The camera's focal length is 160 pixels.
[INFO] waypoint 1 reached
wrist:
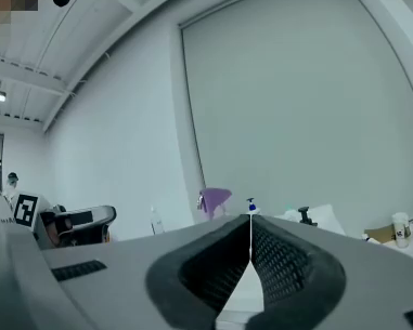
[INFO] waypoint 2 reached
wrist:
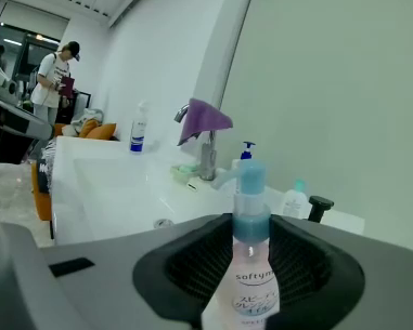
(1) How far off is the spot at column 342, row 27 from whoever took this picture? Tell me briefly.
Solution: 14.7 inches from the camera.
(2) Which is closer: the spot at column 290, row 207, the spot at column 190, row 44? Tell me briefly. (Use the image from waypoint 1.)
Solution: Going with the spot at column 290, row 207.
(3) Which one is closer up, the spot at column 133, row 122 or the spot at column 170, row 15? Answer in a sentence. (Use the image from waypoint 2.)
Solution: The spot at column 133, row 122 is in front.
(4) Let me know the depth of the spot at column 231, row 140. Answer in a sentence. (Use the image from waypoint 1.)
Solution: I'd estimate 42.6 inches.
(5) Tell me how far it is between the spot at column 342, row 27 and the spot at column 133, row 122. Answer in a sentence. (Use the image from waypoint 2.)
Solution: That's roughly 40.9 inches.
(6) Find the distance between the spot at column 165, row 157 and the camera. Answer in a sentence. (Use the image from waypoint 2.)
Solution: I'd say 32.3 inches.
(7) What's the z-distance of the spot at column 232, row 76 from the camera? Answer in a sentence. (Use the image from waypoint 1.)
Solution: It's 41.8 inches away.
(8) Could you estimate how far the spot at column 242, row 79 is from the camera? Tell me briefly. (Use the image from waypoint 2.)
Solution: Looks like 30.0 inches.
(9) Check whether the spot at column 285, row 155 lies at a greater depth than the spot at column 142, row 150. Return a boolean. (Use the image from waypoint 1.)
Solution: false
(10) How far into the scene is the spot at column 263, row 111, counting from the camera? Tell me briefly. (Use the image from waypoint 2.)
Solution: About 26.9 inches from the camera.
